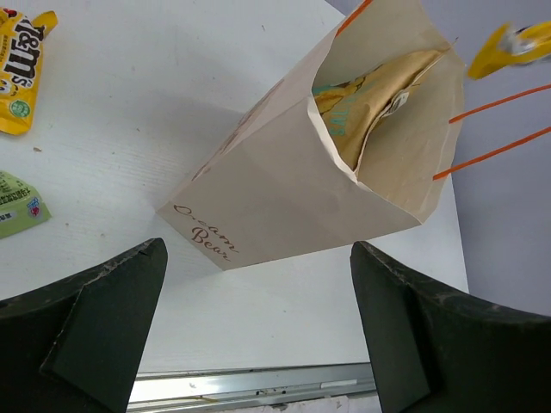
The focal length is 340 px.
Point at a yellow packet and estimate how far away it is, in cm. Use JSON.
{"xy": [21, 34], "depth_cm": 31.9}
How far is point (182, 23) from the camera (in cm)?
47.4
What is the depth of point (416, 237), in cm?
69.0
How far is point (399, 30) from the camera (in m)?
0.314
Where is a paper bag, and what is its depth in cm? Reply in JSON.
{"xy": [276, 195], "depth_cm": 24.9}
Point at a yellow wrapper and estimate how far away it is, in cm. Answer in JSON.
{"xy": [353, 107], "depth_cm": 26.0}
